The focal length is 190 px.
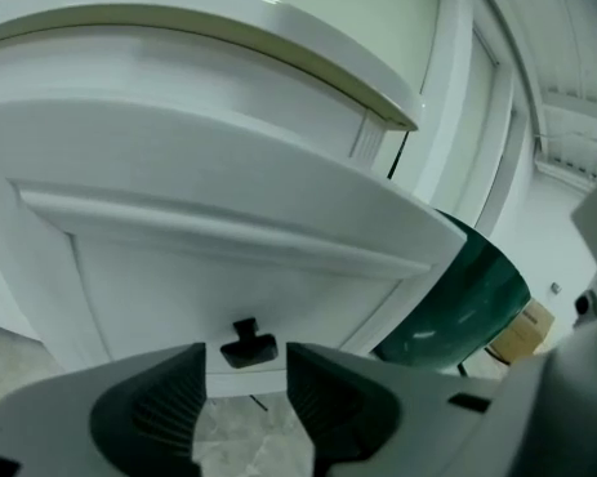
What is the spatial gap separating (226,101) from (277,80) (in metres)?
0.07

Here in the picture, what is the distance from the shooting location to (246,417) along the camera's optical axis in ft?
1.34

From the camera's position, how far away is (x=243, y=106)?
0.20 m

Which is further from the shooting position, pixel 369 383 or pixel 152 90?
pixel 152 90

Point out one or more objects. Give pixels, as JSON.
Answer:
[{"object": "white wooden sink cabinet", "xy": [165, 75]}, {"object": "big dark green shiny tub", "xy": [459, 301]}]

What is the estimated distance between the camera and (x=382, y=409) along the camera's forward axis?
4.8cm

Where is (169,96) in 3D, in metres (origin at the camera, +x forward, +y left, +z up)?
(0.156, 0.130, 0.161)

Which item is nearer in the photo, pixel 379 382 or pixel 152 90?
pixel 379 382

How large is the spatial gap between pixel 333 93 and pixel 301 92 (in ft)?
0.15

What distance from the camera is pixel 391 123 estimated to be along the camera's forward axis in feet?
0.92

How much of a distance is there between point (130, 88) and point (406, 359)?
120.3cm

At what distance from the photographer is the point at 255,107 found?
20.2 centimetres

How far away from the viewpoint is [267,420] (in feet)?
1.40

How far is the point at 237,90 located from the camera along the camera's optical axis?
18.5cm

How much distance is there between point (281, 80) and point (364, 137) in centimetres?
14.2

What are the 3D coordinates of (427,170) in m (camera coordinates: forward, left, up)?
(1.035, -0.741, 0.382)

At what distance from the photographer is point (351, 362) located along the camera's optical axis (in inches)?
2.69
